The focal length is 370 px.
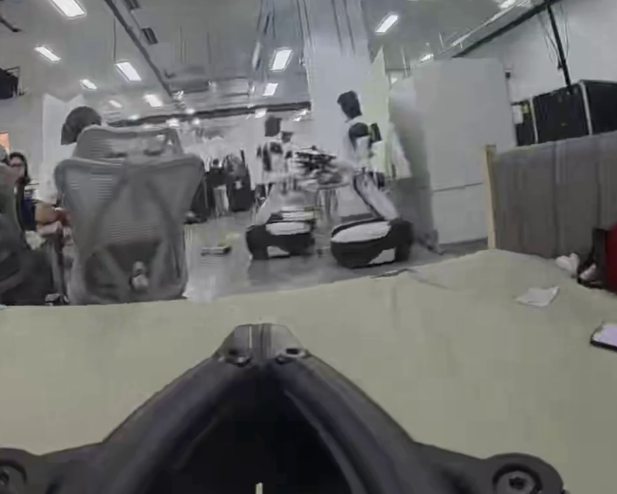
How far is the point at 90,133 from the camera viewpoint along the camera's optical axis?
3.217 ft

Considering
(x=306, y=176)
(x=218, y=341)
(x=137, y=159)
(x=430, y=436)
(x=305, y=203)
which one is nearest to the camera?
(x=430, y=436)

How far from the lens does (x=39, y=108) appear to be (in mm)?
5065

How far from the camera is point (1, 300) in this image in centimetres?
131.4

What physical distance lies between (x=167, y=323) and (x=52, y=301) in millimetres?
824

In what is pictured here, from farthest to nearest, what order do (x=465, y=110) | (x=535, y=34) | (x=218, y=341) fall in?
(x=535, y=34)
(x=465, y=110)
(x=218, y=341)

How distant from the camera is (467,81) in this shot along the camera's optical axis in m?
3.041

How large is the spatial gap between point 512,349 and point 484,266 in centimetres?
54.8

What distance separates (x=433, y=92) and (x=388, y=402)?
10.341 feet

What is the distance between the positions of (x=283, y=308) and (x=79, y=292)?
0.779m

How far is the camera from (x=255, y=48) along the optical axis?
7083mm

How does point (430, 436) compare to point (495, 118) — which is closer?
point (430, 436)

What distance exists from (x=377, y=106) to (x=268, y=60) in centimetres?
405.6

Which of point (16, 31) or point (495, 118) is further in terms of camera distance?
point (16, 31)

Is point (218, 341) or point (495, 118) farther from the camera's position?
point (495, 118)

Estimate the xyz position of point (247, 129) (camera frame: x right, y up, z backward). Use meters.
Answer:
(-1.187, 2.320, -7.051)

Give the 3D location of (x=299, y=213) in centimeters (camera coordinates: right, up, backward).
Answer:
(-10.4, 39.2, -444.9)

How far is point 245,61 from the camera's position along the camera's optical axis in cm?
723.1

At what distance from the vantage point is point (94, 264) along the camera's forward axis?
1.166m

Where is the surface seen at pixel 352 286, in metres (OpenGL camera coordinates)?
(0.133, -0.119, -1.128)

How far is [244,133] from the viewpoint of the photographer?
7.031m

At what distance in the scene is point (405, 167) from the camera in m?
3.664

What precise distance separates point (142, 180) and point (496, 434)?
1.091m
